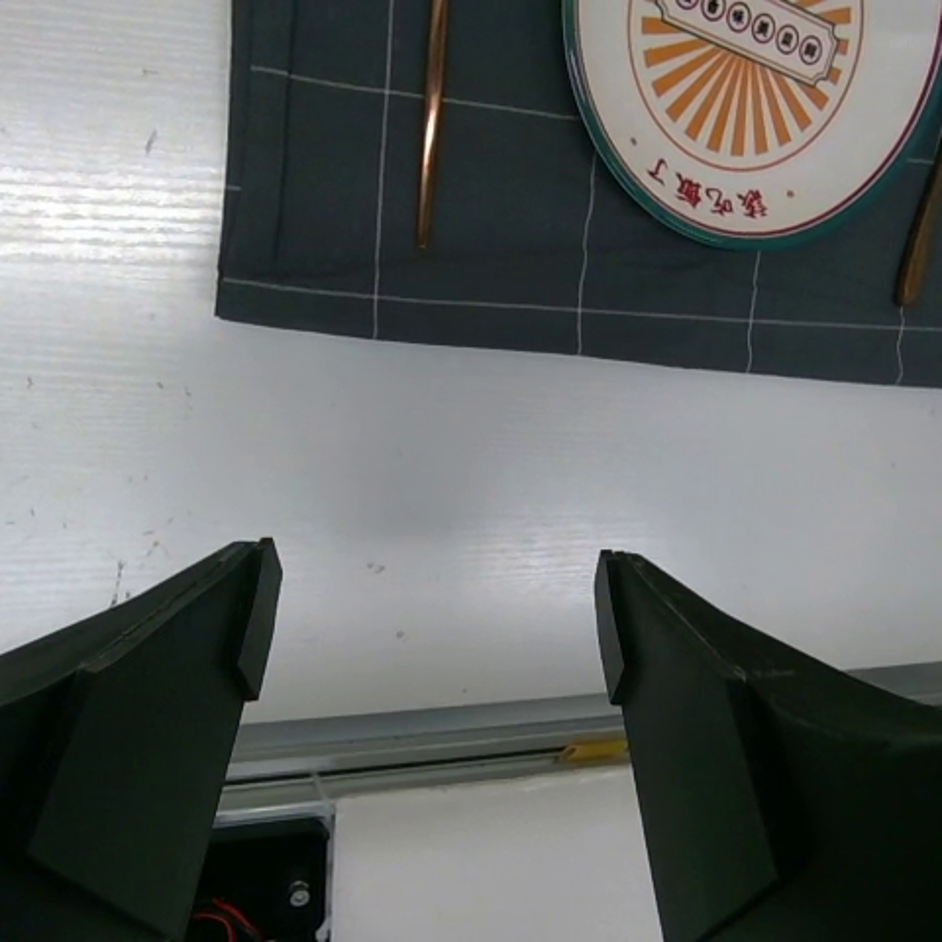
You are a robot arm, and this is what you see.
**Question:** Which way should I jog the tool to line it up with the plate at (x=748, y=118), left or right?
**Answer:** Confirmed: right.

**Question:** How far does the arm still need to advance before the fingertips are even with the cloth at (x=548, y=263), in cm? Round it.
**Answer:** Looks like 23cm.

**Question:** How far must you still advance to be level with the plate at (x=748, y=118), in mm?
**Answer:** Roughly 285mm.

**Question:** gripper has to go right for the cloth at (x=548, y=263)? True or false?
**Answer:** true

